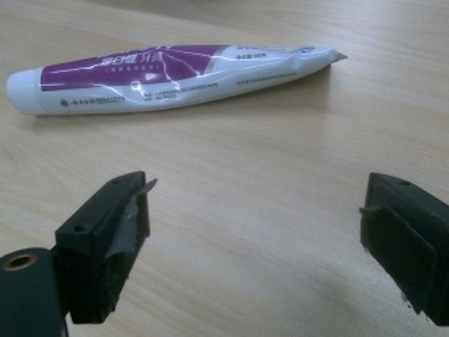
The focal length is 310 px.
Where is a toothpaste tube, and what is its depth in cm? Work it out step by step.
Location: (170, 76)
Opposite edges: (10, 99), (337, 52)
Size in pixels = sqrt((337 - 10)^2 + (99 - 52)^2) = 330 px
True size ≈ 19.5 cm
Distance from the camera = focal length * true size / size in pixels = 310 * 19.5 / 330 = 18.3 cm
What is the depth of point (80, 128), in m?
0.196
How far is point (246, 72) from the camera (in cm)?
17.0
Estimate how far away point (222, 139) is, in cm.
17.8
